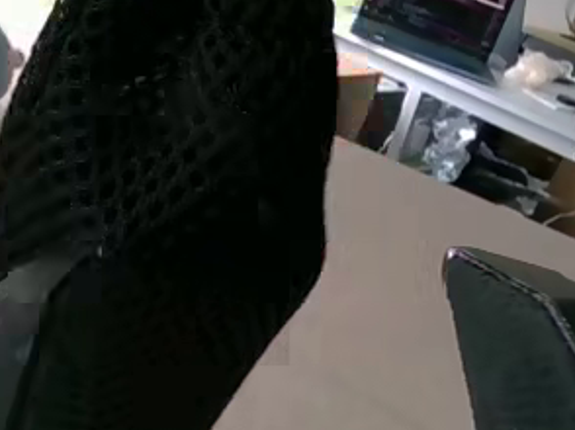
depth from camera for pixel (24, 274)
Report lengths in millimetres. around 82 millimetres
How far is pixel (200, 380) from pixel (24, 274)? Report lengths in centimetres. around 4.9 centimetres
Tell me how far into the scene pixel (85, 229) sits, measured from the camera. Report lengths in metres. around 0.119 metres
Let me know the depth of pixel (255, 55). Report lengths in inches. around 4.8 inches
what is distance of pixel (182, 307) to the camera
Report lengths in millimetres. around 121 millimetres
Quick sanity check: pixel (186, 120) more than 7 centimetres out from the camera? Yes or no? yes
